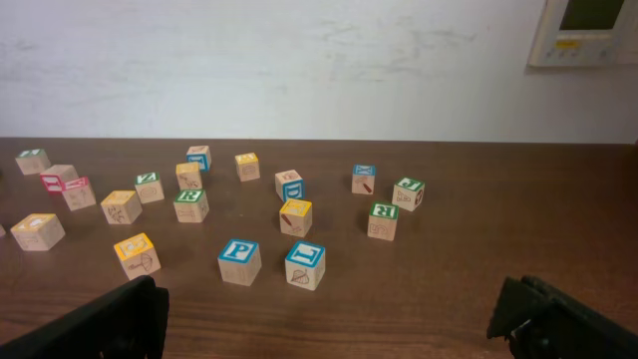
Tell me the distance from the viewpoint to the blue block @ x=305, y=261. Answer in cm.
29.9cm.

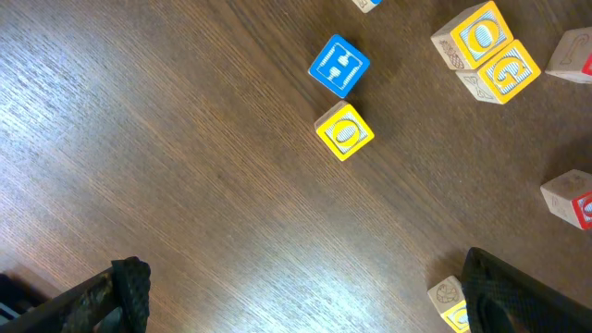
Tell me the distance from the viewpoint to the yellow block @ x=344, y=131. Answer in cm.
21.0cm.

